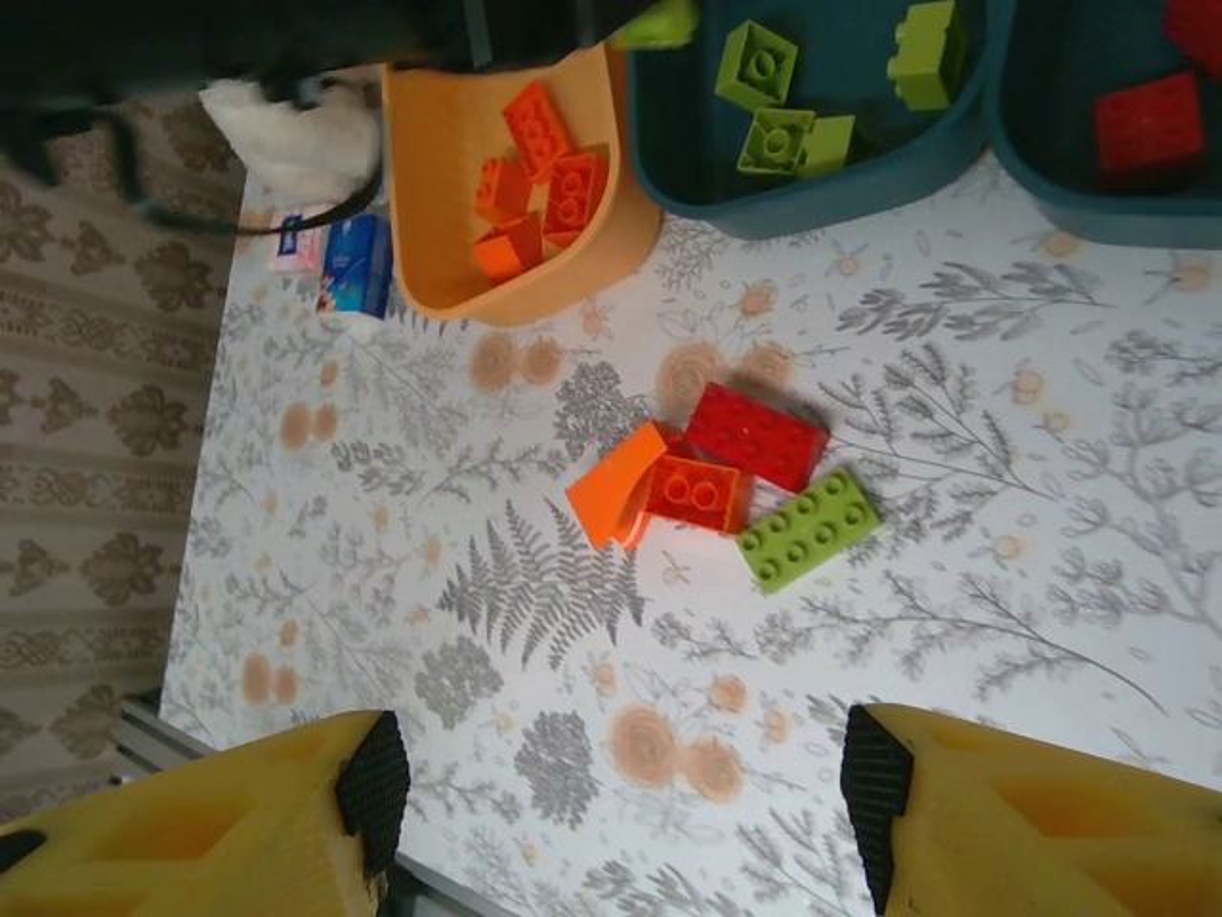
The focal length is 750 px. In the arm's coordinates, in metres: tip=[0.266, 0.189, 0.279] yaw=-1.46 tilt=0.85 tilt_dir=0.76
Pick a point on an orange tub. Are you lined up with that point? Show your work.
Orange tub: at (430, 230)
Going straight down, the gripper lands at: (982, 646)
Gap right in the picture: about -0.283 m
Gap up in the picture: about 0.254 m
Picture right, in the arm's axes = (cos(yaw), sin(yaw)) = (cos(-1.46), sin(-1.46)) = (0.111, -0.994)
Picture up, in the arm's axes = (-sin(yaw), cos(yaw)) = (0.994, 0.111)
Move = gap right * picture right + gap up * picture up = -0.283 * (0.111, -0.994) + 0.254 * (0.994, 0.111) = (0.221, 0.309) m
Goal = tip + move = (0.266, 0.189) + (0.221, 0.309) = (0.487, 0.498) m
Distance to move = sqrt(0.221^2 + 0.309^2) = 0.380 m
Lined up (within 0.02 m)? 0.380 >= 0.02, so no
